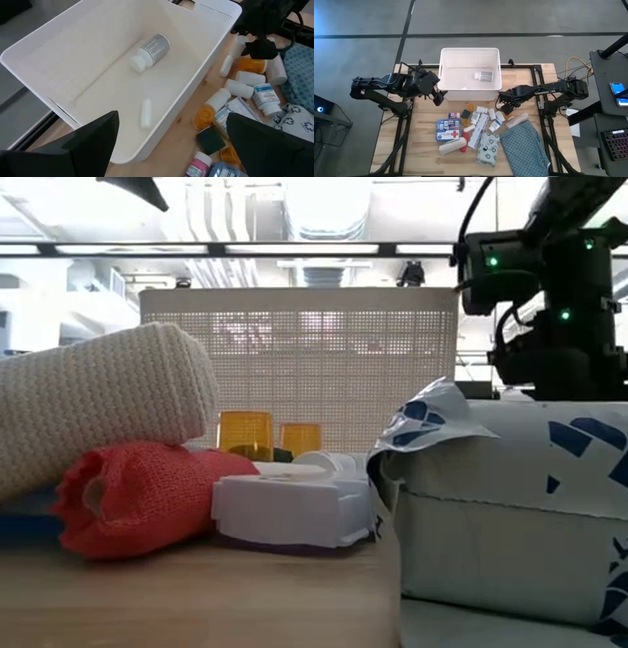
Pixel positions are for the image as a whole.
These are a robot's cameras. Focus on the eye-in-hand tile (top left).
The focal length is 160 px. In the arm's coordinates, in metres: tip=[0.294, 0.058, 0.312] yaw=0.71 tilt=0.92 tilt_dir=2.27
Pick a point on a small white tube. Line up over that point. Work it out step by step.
Small white tube: at (146, 113)
Where the gripper would land: (160, 169)
Error right in the picture: about -0.038 m
Error up in the picture: about 0.134 m
Picture right, in the arm's axes = (cos(yaw), sin(yaw)) = (cos(0.71), sin(0.71)) = (0.758, 0.652)
Picture up, in the arm's axes = (-sin(yaw), cos(yaw)) = (-0.652, 0.758)
Move = error right * picture right + error up * picture up = -0.038 * (0.758, 0.652) + 0.134 * (-0.652, 0.758) = (-0.116, 0.077) m
Target = tip + move = (0.294, 0.058) + (-0.116, 0.077) = (0.178, 0.135) m
Length of the move = sqrt((-0.116)^2 + 0.077^2) = 0.139 m
Lined up to begin with (within 0.02 m)? 0.139 >= 0.02, so no
